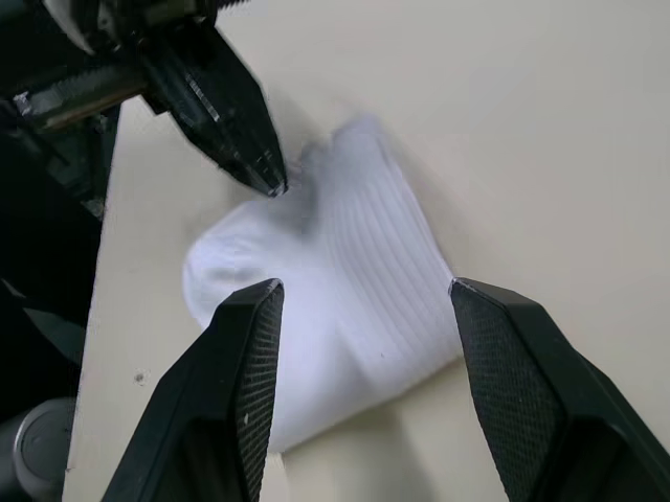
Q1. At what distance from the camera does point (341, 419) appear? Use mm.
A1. ~136 mm

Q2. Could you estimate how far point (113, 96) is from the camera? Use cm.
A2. ~17.1 cm

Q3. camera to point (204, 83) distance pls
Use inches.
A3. ~5.8 in

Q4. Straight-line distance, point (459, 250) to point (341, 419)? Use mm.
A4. ~80 mm

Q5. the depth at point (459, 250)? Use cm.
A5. ~16.6 cm

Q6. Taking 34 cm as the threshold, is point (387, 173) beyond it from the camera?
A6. no

